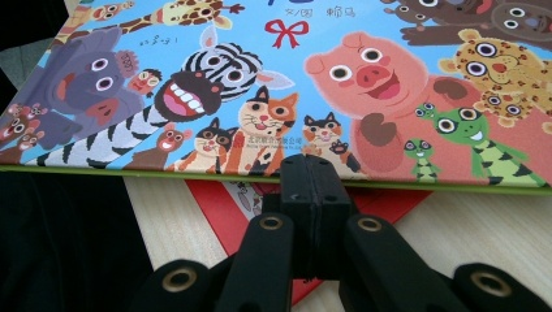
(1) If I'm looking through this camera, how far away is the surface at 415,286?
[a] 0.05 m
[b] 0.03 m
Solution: a
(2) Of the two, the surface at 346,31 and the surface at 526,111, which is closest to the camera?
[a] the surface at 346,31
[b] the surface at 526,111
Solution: b
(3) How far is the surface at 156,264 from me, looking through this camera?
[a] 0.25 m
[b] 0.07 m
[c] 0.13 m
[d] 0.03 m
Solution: c
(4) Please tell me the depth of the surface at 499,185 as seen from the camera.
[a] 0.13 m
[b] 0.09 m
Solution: b
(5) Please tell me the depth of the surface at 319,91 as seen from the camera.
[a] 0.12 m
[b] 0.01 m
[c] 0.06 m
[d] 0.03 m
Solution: a
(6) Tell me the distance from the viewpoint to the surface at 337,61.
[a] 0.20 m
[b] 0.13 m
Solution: b
